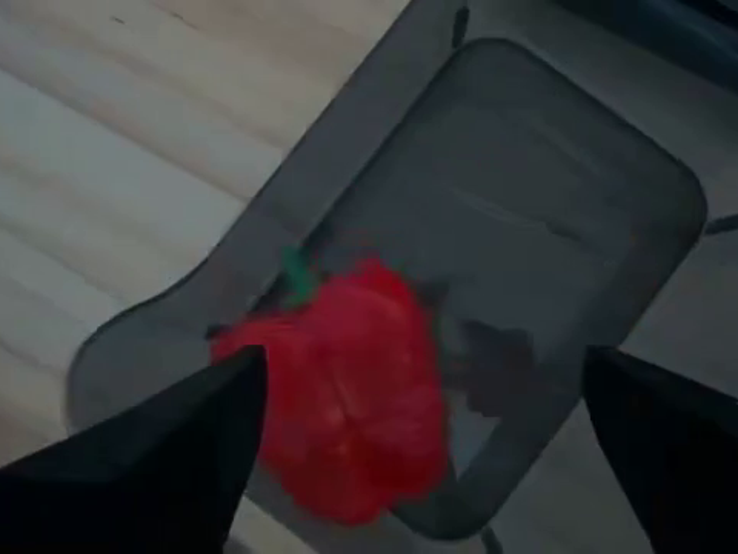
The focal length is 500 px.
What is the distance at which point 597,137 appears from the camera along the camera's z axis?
193 millimetres

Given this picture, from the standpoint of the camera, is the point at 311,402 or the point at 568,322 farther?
the point at 568,322

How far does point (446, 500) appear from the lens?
185 millimetres

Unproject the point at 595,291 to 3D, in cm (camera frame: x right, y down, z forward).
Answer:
(8.7, 0.6, 18.8)

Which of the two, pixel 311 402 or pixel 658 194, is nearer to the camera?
pixel 311 402

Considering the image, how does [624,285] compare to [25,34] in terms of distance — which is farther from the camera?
[25,34]

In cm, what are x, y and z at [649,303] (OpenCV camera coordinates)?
(10.7, 1.0, 18.6)

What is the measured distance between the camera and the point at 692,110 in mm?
191

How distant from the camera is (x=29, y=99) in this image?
0.678 ft

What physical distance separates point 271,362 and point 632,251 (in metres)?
0.143

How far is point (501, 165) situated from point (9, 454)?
0.221 meters

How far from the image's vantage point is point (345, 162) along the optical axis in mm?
198

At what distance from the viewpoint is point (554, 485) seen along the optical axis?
0.600ft

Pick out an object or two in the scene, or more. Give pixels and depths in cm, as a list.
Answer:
- red pepper (342, 391): 12.8 cm
- grey bin (563, 200): 19.2 cm

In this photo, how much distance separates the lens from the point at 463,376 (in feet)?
0.617

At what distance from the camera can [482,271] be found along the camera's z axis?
19.1cm

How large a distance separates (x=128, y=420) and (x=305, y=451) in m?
0.065

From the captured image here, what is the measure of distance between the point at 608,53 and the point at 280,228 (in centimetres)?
14.7
